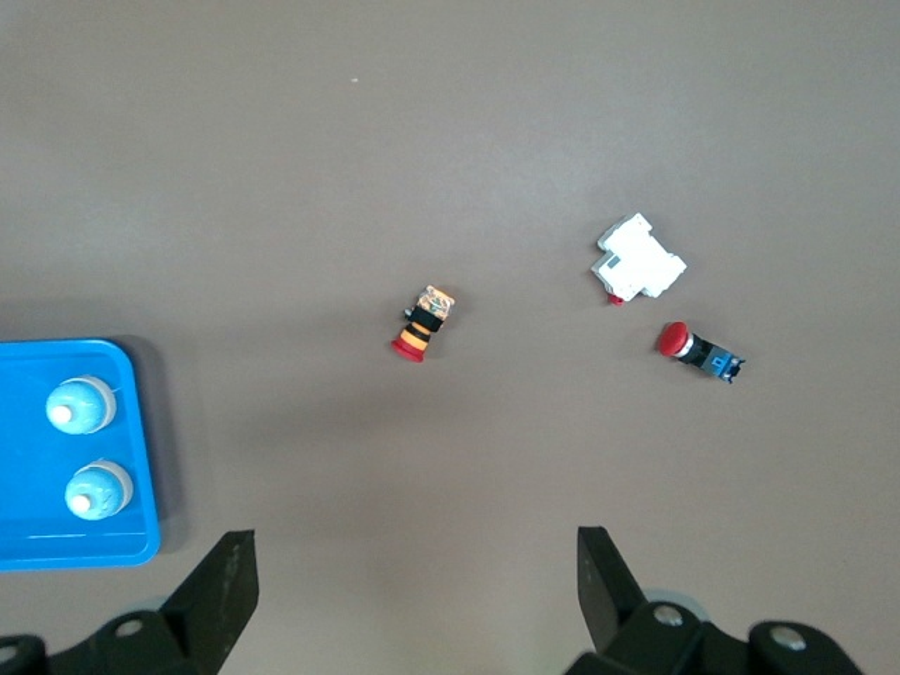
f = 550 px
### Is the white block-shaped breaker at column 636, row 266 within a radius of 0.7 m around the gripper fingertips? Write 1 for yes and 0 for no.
1

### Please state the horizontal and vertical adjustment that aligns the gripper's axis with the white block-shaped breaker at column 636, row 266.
right by 0.194 m, then up by 0.088 m

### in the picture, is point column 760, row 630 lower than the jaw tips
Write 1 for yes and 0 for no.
1

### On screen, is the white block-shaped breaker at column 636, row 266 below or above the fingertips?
above

